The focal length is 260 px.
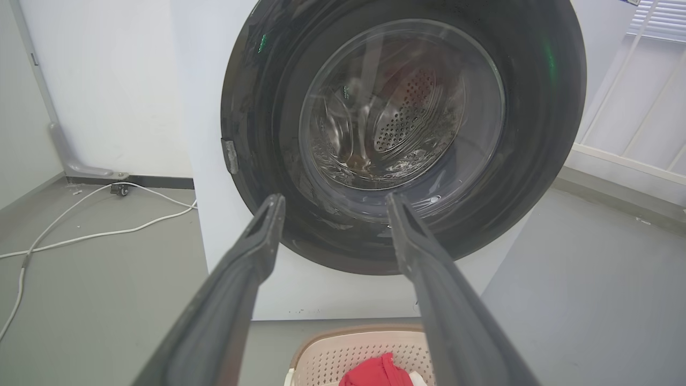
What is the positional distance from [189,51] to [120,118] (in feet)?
2.854

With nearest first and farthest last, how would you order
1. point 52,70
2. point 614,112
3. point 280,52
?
point 280,52, point 52,70, point 614,112

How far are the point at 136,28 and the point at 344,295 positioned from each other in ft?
3.191

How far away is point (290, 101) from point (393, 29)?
16.2cm

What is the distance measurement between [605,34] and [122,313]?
110.3cm

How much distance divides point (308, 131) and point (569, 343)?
0.861 meters

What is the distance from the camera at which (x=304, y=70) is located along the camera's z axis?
0.344m

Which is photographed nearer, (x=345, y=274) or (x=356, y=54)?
(x=356, y=54)

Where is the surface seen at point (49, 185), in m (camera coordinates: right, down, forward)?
(-1.116, 0.006, 0.946)

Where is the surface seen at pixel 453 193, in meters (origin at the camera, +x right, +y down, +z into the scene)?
(0.196, 0.017, 0.470)

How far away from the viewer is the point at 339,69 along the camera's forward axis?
374 millimetres

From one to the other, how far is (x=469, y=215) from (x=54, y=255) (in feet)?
3.708

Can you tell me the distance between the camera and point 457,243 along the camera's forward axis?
48.0 centimetres

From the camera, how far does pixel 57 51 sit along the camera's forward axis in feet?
2.539

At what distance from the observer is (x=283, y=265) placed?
523mm

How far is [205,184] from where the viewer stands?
1.367 feet

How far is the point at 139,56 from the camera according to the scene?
81.8 cm

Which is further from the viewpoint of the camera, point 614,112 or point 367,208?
point 614,112

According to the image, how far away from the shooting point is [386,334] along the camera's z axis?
520mm

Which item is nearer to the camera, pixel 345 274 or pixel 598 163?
pixel 345 274

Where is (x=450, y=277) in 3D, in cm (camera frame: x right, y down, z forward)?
(2.7, 2.4, 6.7)

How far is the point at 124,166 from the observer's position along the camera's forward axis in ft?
3.399

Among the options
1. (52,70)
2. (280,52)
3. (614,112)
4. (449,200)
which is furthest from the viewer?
(614,112)
